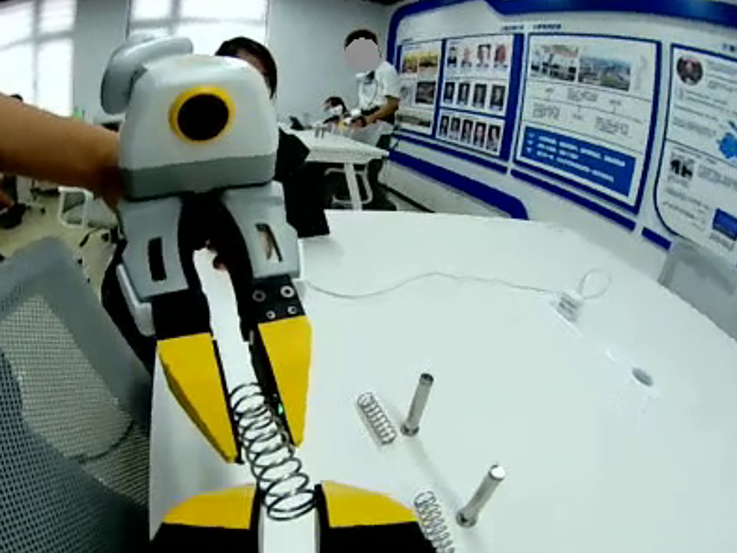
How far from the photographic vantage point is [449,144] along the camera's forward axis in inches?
143.48

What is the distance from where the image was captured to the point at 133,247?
0.483 feet

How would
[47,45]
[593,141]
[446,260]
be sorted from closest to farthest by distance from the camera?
[446,260] → [593,141] → [47,45]

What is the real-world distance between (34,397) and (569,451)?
0.450 m

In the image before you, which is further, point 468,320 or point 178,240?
point 468,320

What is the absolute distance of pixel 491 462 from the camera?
0.976ft

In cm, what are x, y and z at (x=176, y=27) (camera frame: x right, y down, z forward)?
(-199.0, -290.5, 341.7)

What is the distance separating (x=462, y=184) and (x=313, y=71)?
7.513 feet

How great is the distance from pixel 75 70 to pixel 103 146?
4750 mm

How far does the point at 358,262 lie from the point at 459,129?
3256 millimetres

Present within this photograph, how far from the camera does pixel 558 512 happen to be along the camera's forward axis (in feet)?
0.823

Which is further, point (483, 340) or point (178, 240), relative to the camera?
point (483, 340)

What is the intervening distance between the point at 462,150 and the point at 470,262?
304.7cm

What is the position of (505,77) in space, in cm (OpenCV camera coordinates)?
(118.4, -160.3, 278.7)

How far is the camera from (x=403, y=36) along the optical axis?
161.50 inches

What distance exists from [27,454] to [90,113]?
476.0 centimetres

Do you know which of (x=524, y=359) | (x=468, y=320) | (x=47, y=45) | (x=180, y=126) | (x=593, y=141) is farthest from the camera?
(x=47, y=45)

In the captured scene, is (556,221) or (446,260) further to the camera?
(556,221)

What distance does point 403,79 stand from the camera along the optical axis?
4.259 metres

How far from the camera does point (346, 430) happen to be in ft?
1.016

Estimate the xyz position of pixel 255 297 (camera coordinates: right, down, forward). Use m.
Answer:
(-0.045, 0.008, 0.151)

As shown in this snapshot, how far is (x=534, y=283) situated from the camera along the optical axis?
694 mm

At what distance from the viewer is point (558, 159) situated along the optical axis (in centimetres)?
247.2
